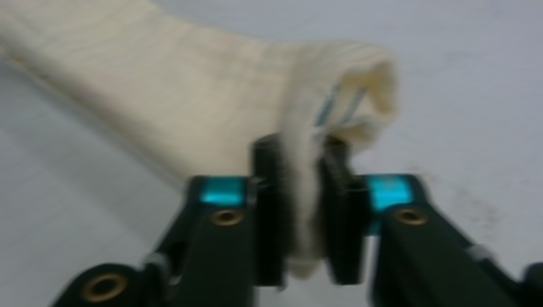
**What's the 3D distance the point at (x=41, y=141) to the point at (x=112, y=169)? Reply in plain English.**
Straight line: 6.5 centimetres.

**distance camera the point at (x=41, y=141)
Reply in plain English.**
Around 22.2 centimetres.

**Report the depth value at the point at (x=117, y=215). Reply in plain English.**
About 17.7 centimetres.

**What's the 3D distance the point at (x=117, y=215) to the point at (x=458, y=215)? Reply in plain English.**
I'd say 17.3 centimetres.

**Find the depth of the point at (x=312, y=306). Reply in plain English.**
Depth: 14.2 centimetres.

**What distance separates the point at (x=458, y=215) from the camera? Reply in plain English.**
16.9 centimetres or so.

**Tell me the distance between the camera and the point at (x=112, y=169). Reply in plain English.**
Maybe 20.0 centimetres.

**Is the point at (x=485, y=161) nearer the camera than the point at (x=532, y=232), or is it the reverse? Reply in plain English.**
The nearer one is the point at (x=532, y=232).

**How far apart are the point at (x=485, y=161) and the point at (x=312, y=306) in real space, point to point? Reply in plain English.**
About 12.8 centimetres.

